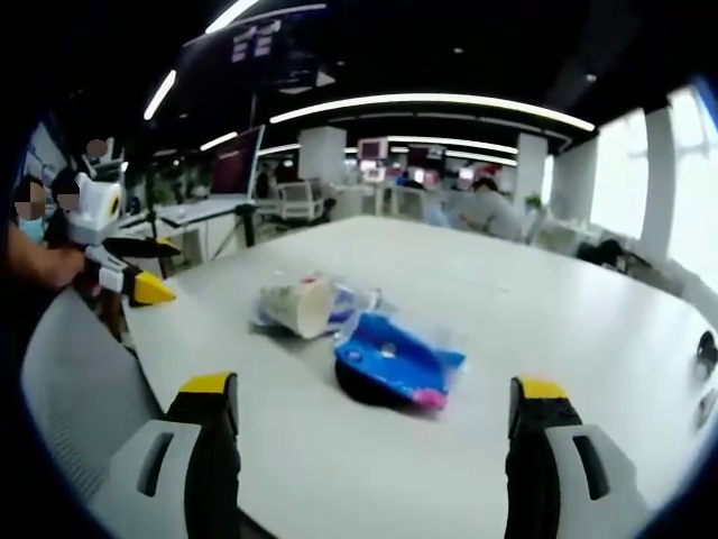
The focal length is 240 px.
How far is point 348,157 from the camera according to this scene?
515.4 centimetres

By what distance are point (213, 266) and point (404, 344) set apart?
1.795ft

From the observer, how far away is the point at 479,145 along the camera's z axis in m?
4.870

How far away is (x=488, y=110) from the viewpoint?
12.107ft

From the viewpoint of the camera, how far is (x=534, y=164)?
4.114 m

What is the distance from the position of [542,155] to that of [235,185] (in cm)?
607.7

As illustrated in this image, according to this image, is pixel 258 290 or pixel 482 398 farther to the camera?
pixel 258 290

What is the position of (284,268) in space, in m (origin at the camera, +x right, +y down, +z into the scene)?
(-0.205, -0.010, 0.549)

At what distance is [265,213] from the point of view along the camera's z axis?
375.1 cm

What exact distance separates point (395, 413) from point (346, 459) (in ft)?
0.240

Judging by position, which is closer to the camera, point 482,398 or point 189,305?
point 482,398

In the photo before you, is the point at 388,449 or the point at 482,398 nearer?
the point at 388,449

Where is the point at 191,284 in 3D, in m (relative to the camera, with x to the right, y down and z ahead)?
(-0.412, 0.027, 0.437)

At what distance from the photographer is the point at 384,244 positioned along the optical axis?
30.34 inches

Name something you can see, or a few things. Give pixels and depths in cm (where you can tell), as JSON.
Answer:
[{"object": "worktop", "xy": [583, 326]}, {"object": "blue wrapper", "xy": [395, 357], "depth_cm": 25.4}, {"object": "black dish", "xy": [359, 387], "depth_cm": 24.4}]

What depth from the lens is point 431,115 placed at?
430.1 cm

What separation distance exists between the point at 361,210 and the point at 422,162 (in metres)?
1.241

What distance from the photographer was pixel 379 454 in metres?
0.169
